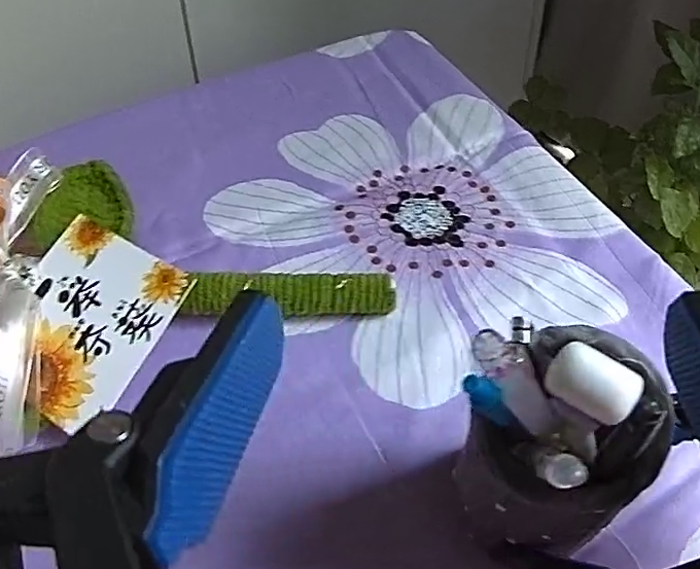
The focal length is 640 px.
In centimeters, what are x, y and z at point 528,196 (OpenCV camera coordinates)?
(11.6, -5.7, 39.9)

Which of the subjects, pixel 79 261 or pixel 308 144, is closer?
pixel 79 261

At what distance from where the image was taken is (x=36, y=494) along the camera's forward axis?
83 millimetres

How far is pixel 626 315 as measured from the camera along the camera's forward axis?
0.338 m

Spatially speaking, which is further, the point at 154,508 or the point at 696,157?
the point at 696,157

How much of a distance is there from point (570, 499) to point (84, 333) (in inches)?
9.70

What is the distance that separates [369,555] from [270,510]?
0.162ft

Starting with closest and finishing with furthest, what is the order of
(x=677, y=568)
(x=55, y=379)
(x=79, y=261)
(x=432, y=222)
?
(x=677, y=568), (x=55, y=379), (x=79, y=261), (x=432, y=222)

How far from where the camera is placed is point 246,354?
0.113 metres

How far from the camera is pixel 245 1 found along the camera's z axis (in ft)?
2.188

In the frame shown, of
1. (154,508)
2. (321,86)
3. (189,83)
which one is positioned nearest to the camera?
(154,508)

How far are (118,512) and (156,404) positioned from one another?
0.021 m

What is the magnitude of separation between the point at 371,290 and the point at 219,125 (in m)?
0.202

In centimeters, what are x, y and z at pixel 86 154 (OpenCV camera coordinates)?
(-20.2, -8.6, 44.4)

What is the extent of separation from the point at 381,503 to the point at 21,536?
22.2cm

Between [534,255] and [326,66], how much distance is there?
245 mm

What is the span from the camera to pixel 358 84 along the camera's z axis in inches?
19.04

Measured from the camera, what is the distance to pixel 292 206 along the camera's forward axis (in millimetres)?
405

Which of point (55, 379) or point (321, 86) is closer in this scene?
point (55, 379)

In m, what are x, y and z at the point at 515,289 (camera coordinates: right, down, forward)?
(0.094, 0.004, 0.355)

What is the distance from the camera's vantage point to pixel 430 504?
11.15 inches

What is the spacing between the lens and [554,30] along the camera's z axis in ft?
3.094

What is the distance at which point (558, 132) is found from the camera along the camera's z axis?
694 mm
